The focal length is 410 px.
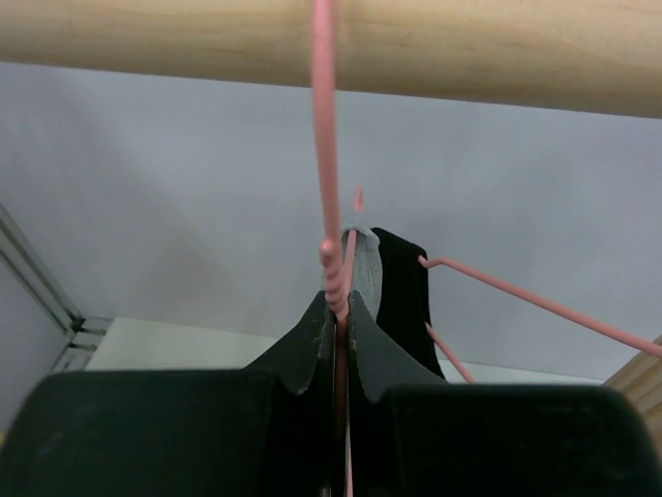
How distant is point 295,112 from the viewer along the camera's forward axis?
1.201ft

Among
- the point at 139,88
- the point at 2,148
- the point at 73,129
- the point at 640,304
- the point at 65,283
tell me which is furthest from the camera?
the point at 65,283

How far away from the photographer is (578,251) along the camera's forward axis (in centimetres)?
44.1

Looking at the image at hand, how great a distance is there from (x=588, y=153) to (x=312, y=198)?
0.264 metres

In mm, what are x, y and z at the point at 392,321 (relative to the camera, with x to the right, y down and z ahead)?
(35, 45, 255)

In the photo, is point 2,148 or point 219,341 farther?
point 219,341

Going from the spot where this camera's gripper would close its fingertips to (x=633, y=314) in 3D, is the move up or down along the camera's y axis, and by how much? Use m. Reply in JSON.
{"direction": "down", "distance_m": 0.063}

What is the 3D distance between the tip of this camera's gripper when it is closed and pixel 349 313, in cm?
3.1

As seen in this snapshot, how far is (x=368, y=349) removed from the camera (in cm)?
9.0

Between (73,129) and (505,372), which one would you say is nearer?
(73,129)

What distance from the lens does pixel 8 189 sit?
488 millimetres

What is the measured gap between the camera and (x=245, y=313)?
616 mm

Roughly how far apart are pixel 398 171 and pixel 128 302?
0.489 metres

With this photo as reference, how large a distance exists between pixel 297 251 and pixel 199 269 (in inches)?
5.98

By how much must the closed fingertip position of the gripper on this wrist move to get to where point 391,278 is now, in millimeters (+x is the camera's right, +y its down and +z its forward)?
(35, -1, 112)

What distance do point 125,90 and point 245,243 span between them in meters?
0.210

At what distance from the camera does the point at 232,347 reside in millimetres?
644

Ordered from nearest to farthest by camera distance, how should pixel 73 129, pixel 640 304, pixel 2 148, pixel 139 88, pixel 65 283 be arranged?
1. pixel 139 88
2. pixel 73 129
3. pixel 2 148
4. pixel 640 304
5. pixel 65 283

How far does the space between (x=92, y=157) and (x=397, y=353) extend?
1.514 feet

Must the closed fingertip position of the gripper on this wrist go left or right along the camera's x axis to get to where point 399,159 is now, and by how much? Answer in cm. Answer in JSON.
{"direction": "right", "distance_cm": 6.0}

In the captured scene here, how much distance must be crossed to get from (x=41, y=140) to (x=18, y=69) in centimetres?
7.8

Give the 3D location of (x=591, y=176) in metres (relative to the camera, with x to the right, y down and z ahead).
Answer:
(0.237, -0.068, 0.373)

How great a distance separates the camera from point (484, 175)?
388mm

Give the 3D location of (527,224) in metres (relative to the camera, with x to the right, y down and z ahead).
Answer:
(0.201, -0.026, 0.424)

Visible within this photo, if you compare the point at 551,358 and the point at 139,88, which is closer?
the point at 139,88

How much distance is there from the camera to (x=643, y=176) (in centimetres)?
36.6

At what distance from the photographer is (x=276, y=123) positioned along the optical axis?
0.377 meters
